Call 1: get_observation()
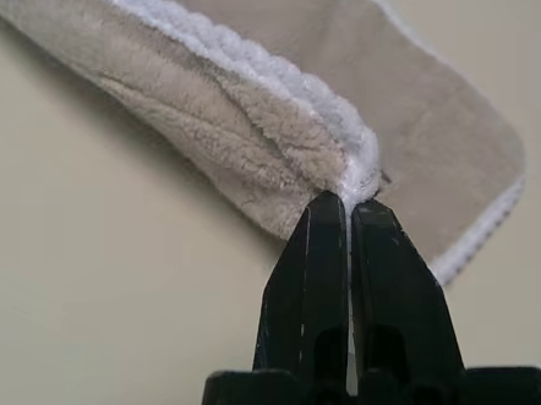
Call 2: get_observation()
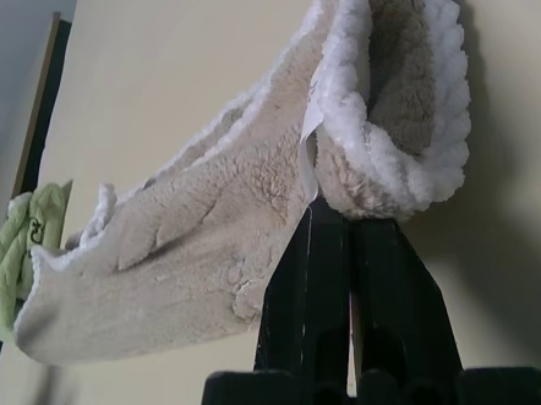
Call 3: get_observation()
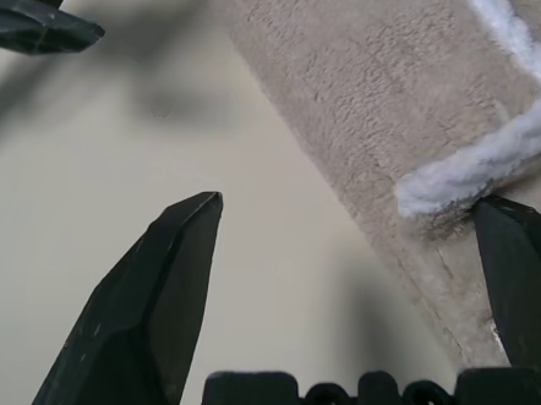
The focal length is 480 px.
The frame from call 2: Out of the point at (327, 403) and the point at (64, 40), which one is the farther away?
point at (64, 40)
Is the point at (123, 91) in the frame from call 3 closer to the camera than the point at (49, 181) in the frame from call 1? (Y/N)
N
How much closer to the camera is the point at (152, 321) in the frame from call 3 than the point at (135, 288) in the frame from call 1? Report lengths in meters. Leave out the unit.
0.081
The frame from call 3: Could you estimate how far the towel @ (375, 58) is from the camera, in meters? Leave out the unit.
0.191
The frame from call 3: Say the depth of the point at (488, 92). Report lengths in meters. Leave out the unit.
0.163
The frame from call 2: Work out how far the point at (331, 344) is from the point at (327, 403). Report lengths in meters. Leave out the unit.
0.012
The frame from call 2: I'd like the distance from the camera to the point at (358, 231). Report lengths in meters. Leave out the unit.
0.106
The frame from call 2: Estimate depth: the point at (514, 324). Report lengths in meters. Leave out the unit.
0.107
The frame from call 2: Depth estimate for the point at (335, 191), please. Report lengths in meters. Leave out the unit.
0.113
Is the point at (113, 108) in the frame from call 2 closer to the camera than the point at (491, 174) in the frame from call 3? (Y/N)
N
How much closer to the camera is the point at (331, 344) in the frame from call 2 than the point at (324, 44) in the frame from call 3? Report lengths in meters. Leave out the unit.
0.126
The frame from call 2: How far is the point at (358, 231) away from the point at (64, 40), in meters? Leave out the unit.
1.463
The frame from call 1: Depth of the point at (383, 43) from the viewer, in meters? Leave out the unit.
0.237
